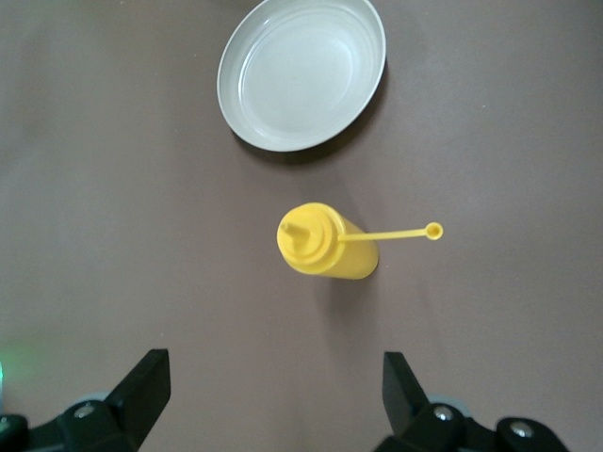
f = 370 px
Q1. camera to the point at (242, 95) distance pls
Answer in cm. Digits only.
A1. 43.6

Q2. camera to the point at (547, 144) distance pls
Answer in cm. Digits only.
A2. 32.4

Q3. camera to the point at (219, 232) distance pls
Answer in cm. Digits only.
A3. 43.1

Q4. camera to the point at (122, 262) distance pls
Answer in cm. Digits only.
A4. 47.5

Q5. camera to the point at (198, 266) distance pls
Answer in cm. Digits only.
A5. 43.4

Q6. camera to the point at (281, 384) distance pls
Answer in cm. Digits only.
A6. 37.7

